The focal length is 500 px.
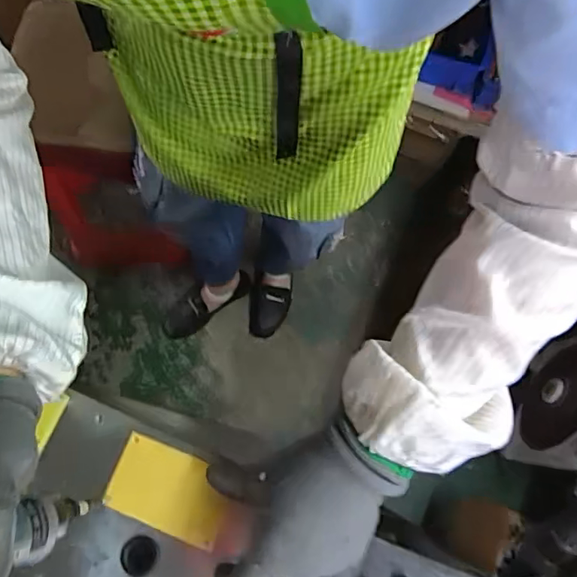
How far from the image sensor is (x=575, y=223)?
0.879 ft

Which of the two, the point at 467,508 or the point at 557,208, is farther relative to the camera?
the point at 467,508

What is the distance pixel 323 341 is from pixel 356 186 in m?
0.630

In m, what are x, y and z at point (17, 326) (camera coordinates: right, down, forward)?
(-0.153, 0.022, 0.278)

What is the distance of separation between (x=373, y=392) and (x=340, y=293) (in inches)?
40.38

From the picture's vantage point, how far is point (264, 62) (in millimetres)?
462

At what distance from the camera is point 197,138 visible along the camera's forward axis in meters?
0.655

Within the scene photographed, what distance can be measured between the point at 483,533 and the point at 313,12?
116.7 cm

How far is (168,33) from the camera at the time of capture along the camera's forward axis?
456mm

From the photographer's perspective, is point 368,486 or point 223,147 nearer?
point 368,486

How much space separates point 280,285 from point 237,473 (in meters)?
0.924

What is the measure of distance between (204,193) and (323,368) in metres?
0.646

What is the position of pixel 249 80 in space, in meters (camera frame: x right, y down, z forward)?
(-0.038, -0.199, 0.494)

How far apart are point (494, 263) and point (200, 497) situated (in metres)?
0.274

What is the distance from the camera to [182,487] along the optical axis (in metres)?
0.385

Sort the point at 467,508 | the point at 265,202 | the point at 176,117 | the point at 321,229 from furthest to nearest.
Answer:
the point at 467,508, the point at 321,229, the point at 265,202, the point at 176,117

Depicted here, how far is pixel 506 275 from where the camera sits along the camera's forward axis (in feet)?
0.918

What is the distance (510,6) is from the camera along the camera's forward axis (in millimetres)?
219

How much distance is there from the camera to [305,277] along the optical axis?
4.337ft

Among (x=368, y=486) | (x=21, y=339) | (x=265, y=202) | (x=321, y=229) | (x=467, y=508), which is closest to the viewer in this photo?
(x=21, y=339)

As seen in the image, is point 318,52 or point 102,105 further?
point 102,105

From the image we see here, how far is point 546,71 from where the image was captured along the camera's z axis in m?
0.219

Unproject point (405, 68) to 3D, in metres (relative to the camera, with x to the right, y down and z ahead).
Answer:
(0.119, -0.224, 0.529)
